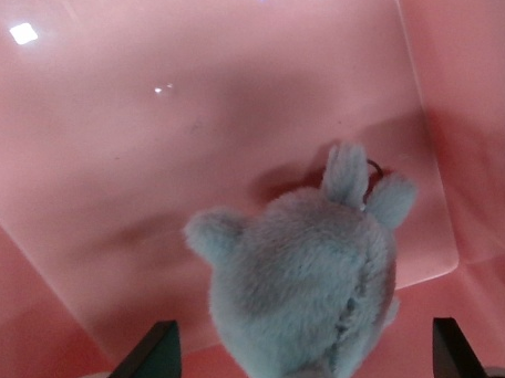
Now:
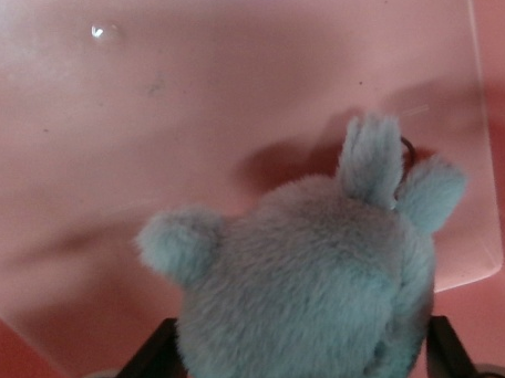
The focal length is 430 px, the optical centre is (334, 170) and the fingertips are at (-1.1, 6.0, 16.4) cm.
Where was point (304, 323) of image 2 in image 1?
[298, 282]
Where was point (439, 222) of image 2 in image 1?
[398, 221]
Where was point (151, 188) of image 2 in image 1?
[188, 199]
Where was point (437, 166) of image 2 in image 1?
[395, 180]
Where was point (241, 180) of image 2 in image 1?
[254, 192]
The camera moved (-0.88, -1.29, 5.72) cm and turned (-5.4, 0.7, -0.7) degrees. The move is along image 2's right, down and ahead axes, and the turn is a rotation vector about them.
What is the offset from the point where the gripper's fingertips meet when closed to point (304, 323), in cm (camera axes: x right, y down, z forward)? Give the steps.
Match in image 1: (298, 282)
Lens distortion: small
Without the rotation = (298, 282) rotated by (5.4, -0.7, 0.7) degrees = (292, 239)
Shift in y = 239 - 323 = -84 px
Pixels from centre = 239 - 170 = 69 px
Depth = (focal length * move down - pixels from centre * move ahead) / shift = (430 * (-1.29) - 69 * 5.72) / (-84) = (-554.7 - 394.68) / (-84) = -949.38 / (-84) = 11.3 cm
Right of the camera = (x - centre x) * depth / focal length = (304 - 334) * 11.3 / 430 = -0.8 cm
Down from the camera = (y - centre y) * depth / focal length = (323 - 170) * 11.3 / 430 = 4.0 cm
From the fingertips = (right, down, depth) - fingertips = (-0.8, 4.0, 11.3) - (-1.1, 6.0, 16.4) = (0.3, -2.0, -5.1) cm
Would the fingertips close on that exact spot? no
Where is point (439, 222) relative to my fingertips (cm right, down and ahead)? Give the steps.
Match in image 1: (398, 221)
Lens distortion: small
Without the rotation = (398, 221) rotated by (5.4, -0.7, 0.7) degrees = (392, 181)
Shift in x = 392 - 439 = -47 px
Pixels from centre = 392 - 334 = 58 px
Depth = (focal length * move right - pixels from centre * move ahead) / shift = (430 * (-0.88) - 58 * 5.72) / (-47) = (-378.4 - 331.76) / (-47) = -710.16 / (-47) = 15.1 cm
Right of the camera = (x - centre x) * depth / focal length = (439 - 334) * 15.1 / 430 = 3.7 cm
Down from the camera = (y - centre y) * depth / focal length = (222 - 170) * 15.1 / 430 = 1.8 cm
From the fingertips = (right, down, depth) - fingertips = (3.7, 1.8, 15.1) - (-1.1, 6.0, 16.4) = (4.8, -4.2, -1.3) cm
Would the fingertips close on that exact spot? no
